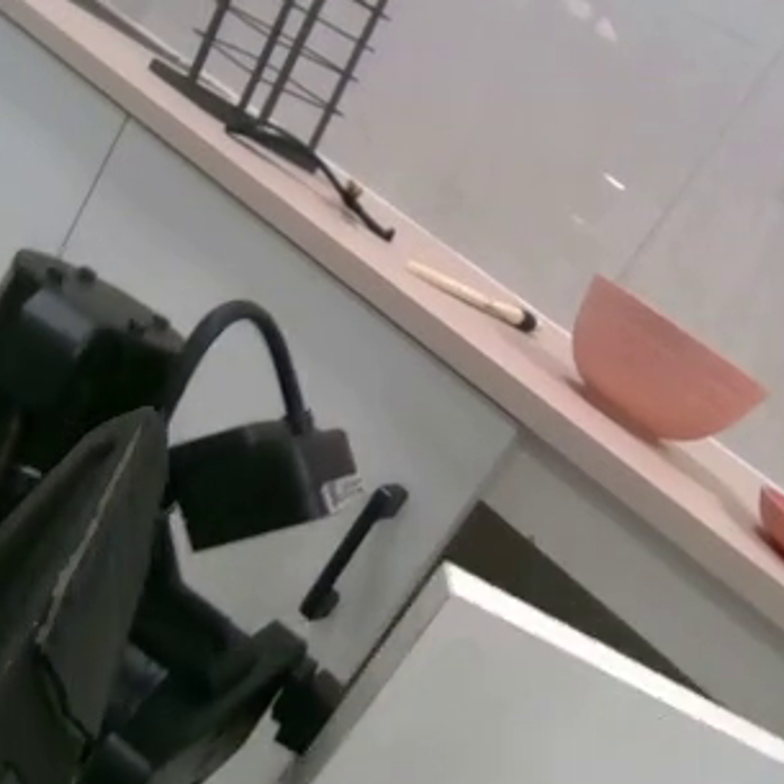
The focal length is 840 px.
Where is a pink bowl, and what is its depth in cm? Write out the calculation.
Position in the image: (664, 384)
Edge pixels: (576, 322), (725, 427)
Size in the image = √((725 - 576)² + (427 - 322)²) = 182 px
Physical size ≈ 12.0 cm
Distance from the camera = focal length × physical size / size in the image = 840 × 12.0 / 182 = 55.4 cm
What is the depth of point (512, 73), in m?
1.094
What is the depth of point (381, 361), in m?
0.507
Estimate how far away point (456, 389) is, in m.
0.481
